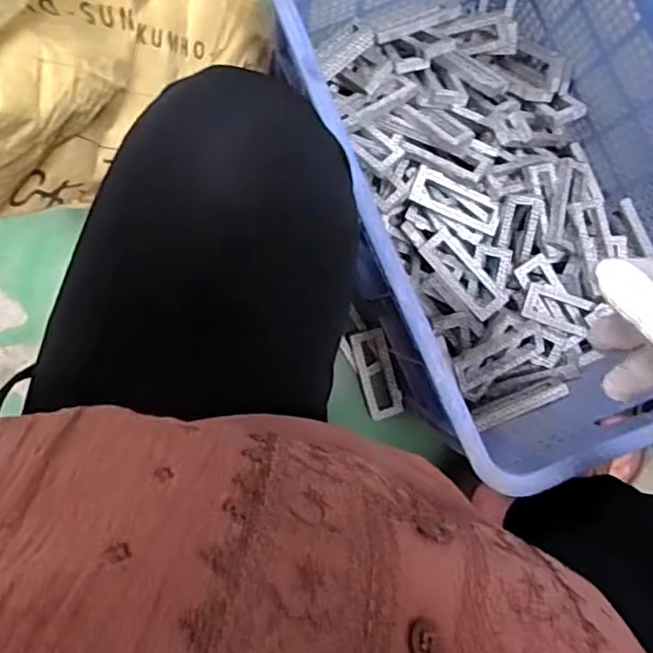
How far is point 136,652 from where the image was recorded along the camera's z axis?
0.485 feet

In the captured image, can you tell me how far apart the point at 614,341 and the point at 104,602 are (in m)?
0.325

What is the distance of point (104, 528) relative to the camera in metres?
0.173

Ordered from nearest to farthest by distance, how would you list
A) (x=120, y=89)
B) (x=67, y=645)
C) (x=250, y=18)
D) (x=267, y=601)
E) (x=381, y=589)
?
(x=67, y=645)
(x=267, y=601)
(x=381, y=589)
(x=120, y=89)
(x=250, y=18)

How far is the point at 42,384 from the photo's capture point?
371 mm

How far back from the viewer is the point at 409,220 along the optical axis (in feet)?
2.416

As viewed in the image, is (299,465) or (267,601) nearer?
(267,601)

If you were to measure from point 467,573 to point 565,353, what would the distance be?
1.759 ft

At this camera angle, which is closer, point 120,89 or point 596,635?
point 596,635

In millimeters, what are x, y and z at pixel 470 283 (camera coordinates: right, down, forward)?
(174, -54, 717)

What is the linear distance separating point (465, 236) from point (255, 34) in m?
0.336

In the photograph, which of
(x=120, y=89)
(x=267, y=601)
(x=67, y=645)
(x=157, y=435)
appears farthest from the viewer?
(x=120, y=89)

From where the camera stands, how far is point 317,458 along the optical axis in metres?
0.237

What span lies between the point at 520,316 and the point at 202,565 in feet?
1.939

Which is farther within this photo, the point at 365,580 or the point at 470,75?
the point at 470,75

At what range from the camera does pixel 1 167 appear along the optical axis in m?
0.348

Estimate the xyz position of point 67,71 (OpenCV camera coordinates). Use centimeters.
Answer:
(-16.0, -15.8, 35.8)

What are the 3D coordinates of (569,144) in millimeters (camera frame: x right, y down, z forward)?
(309, -234, 731)

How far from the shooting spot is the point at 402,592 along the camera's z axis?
0.638 feet

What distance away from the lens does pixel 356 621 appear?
0.593 feet

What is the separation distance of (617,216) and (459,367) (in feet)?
0.891

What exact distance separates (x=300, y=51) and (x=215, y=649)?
0.455m

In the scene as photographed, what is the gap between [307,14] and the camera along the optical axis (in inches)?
24.16
